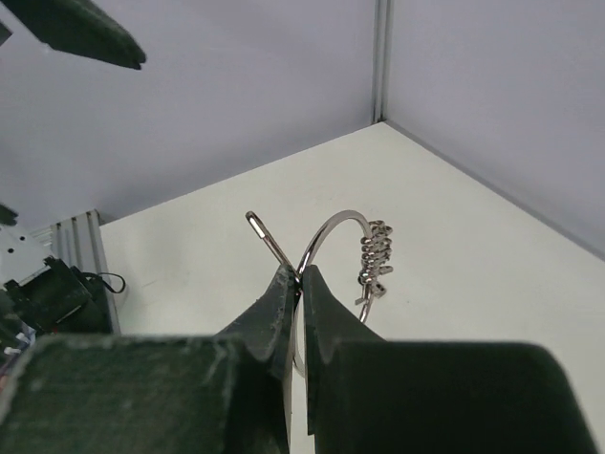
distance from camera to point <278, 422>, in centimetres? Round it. 6 cm
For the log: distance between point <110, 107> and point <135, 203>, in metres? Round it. 0.22 m
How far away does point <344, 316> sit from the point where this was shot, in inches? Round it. 4 in
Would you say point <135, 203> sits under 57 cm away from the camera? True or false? False
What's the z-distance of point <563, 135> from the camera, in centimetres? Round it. 59 cm
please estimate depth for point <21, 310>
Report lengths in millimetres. 441 mm
